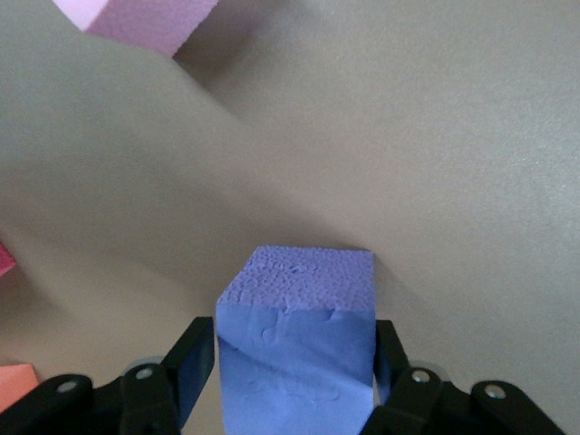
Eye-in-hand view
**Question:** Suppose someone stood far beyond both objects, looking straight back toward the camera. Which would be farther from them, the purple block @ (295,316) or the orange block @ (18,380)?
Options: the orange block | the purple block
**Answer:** the purple block

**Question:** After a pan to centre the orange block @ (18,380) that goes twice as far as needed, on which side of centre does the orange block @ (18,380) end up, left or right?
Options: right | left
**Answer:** right

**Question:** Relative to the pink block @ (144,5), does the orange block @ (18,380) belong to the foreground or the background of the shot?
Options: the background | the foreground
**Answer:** the background

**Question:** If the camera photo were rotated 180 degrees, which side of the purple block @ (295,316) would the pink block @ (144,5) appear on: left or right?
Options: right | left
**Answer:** right

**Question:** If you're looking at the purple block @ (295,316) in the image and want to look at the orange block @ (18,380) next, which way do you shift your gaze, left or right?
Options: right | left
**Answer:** left

